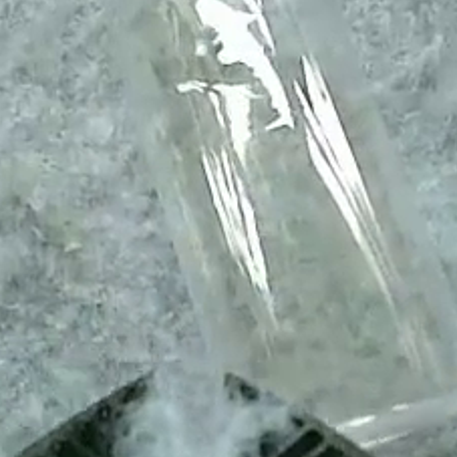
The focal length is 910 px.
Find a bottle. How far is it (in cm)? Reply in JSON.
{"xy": [325, 305], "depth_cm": 17.6}
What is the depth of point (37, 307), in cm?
18.0
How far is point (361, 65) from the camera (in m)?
0.188
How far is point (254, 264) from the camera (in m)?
0.179
